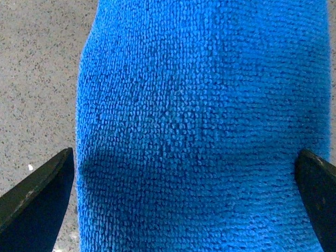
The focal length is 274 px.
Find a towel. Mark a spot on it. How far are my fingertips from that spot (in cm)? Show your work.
Where the fingertips would meet: pixel (180, 159), depth ≈ 10.2 cm
Towel: pixel (205, 91), depth ≈ 8.9 cm
Ahead = object depth - fingertip depth = 8.9 - 10.2 = -1.3 cm
Right of the fingertips ≈ 0.7 cm
Down from the fingertips ≈ -2.5 cm
Distance = sqrt(ahead^2 + right^2 + down^2) = sqrt((-1.3)^2 + 0.7^2 + (-2.5)^2) = 2.9 cm
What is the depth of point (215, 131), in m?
0.09
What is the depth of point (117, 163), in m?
0.10
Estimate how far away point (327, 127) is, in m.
0.10
